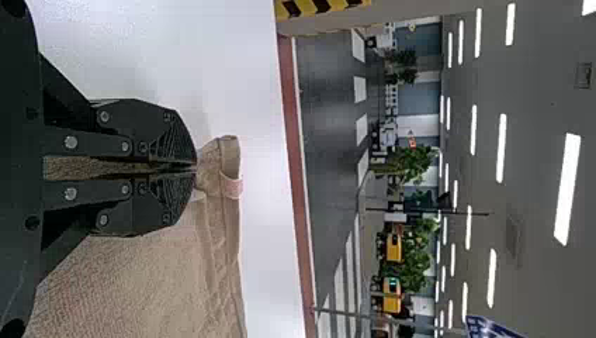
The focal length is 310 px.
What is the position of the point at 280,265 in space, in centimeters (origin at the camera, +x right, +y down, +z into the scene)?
(-2.6, 14.1, 43.9)

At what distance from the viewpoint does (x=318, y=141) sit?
375.9 centimetres

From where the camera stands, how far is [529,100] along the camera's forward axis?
443.8 cm

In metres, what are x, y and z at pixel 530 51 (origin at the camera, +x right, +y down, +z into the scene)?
(3.373, -1.686, 4.370)

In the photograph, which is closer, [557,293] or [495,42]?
[557,293]

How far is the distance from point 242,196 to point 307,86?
3170 millimetres

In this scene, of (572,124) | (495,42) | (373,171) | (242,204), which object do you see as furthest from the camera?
(373,171)

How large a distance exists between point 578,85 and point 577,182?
3.295ft

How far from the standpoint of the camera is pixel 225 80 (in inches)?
12.58

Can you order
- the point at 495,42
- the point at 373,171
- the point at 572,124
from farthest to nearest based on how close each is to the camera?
the point at 373,171 → the point at 495,42 → the point at 572,124

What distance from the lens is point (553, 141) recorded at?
369.7 centimetres

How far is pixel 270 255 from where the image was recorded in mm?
411

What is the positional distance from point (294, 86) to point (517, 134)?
4.04 metres

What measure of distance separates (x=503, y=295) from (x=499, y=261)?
615mm

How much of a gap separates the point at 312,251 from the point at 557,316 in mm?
2999

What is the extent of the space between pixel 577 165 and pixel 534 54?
1.94 m

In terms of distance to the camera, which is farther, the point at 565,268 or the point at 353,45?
the point at 353,45

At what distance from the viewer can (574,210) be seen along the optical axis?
10.522ft

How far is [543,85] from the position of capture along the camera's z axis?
395.9 centimetres

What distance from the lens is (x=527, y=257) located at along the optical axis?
4.42 meters

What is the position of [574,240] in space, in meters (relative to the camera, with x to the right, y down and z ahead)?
(2.939, 0.770, 3.210)

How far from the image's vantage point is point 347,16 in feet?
6.86
